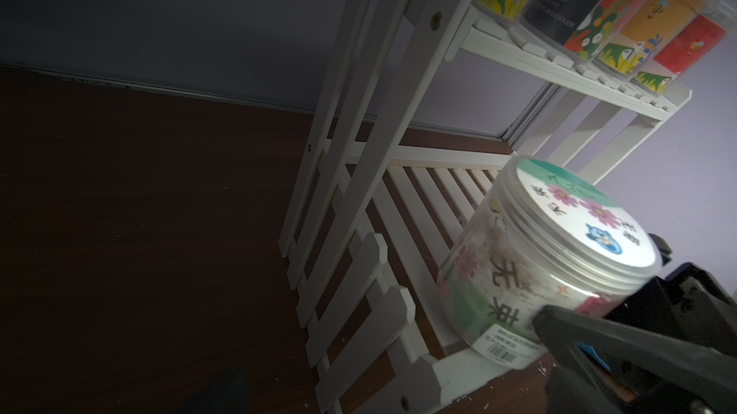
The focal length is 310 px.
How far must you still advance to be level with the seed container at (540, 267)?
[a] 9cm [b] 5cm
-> [b]
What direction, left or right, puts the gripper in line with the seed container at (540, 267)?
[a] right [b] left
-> [a]
